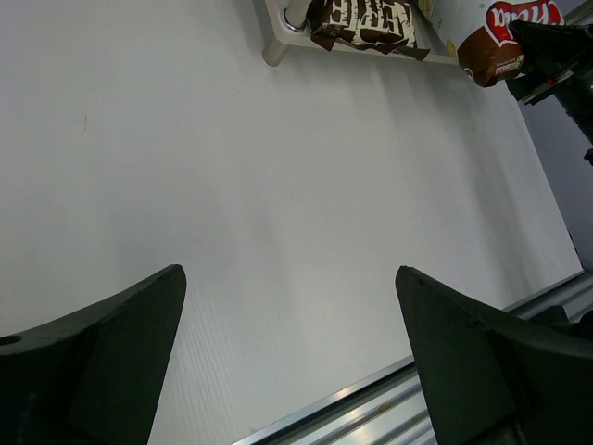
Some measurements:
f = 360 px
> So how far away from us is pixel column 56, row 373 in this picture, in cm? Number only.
6.8
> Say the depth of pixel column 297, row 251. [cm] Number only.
39.9
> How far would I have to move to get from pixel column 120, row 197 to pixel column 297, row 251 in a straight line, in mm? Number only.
185
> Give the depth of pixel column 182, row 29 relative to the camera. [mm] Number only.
404
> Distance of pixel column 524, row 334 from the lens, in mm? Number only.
78
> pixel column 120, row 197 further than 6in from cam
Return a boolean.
true
